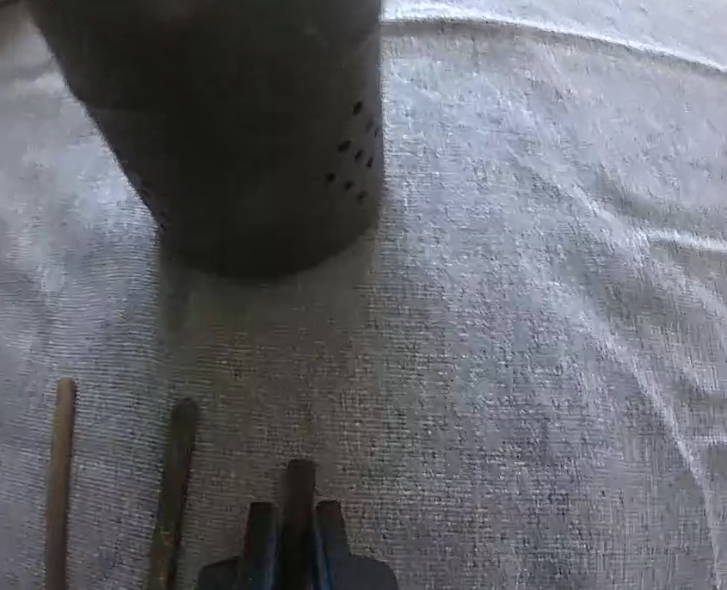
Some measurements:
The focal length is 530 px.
### what depth is the black utensil holder near column 228, row 100 at
(A) 45 mm
(B) 93 mm
(B) 93 mm

### Compute the depth of the point at column 269, row 28 in camera coordinates.
(A) 51 mm
(B) 82 mm
(C) 32 mm
(B) 82 mm

### For my depth test, please say which of the point at column 56, row 541 and the point at column 77, row 65 is the farther object.
(A) the point at column 77, row 65
(B) the point at column 56, row 541
(B) the point at column 56, row 541

### From where this photo was taken, how far away is the point at column 386, row 556?
(A) 118 mm
(B) 83 mm
(C) 59 mm
(D) 42 mm
(A) 118 mm

### Of the two, the point at column 305, row 274 and the point at column 489, row 445, which one is farther back?
(A) the point at column 489, row 445
(B) the point at column 305, row 274
(B) the point at column 305, row 274

### For the log: distance between the point at column 77, row 65 and the point at column 386, row 556?
(A) 359 mm
(B) 215 mm
(C) 129 mm
(D) 77 mm
(C) 129 mm

### What is the depth value of the point at column 572, row 367?
(A) 287 mm
(B) 588 mm
(C) 140 mm
(D) 1206 mm
(C) 140 mm

